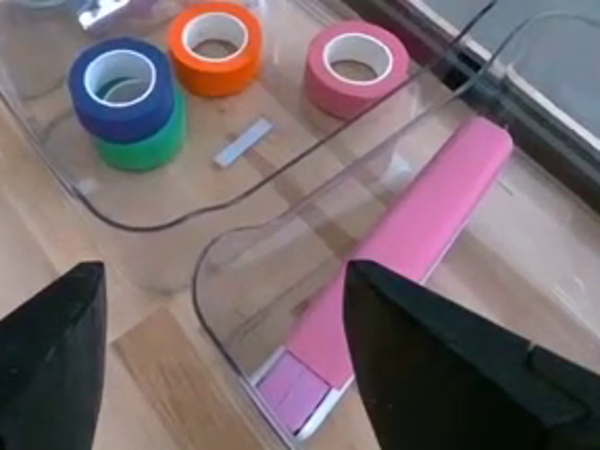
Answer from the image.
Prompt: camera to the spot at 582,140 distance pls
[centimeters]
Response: Approx. 42.7 centimeters

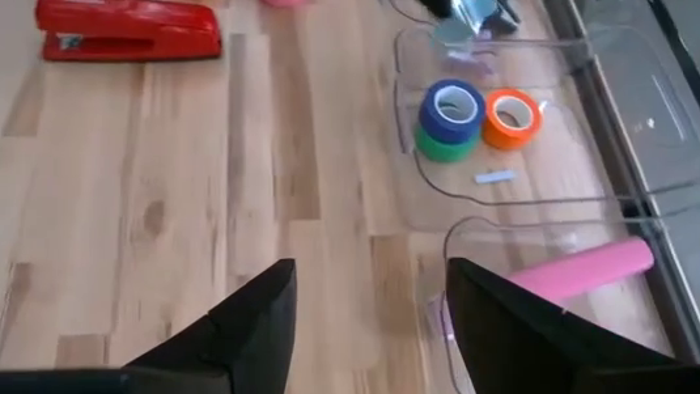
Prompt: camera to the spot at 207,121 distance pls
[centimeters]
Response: Approx. 43.3 centimeters

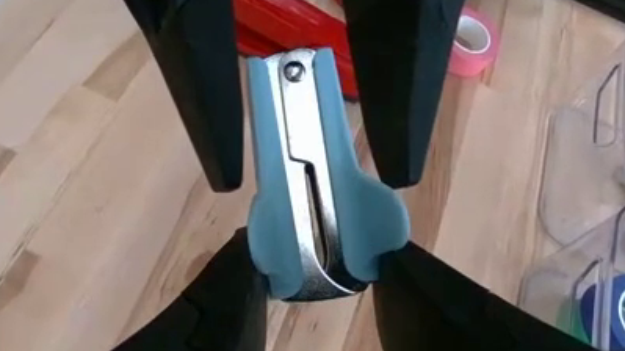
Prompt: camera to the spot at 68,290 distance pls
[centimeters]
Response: Approx. 32.1 centimeters

